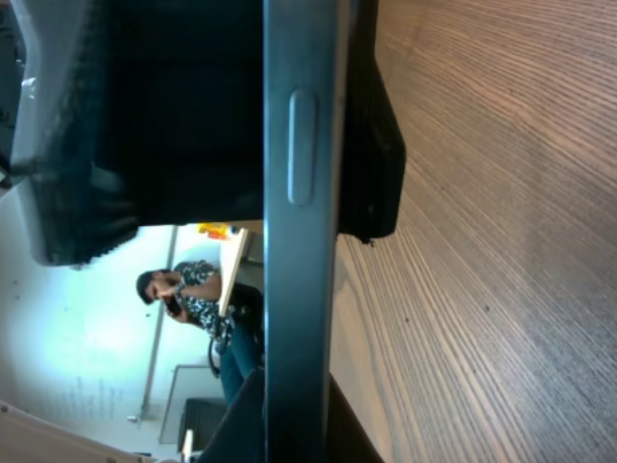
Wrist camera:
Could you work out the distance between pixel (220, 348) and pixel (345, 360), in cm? They're about 218.6 cm apart.
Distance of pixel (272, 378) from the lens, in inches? It's about 2.6 in away.
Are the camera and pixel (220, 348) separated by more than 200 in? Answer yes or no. no
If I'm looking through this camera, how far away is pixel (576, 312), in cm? Roughly 21.6 cm.
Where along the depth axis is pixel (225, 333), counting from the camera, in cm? Around 247.2 cm.
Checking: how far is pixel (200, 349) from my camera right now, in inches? Depth: 119.9 in.
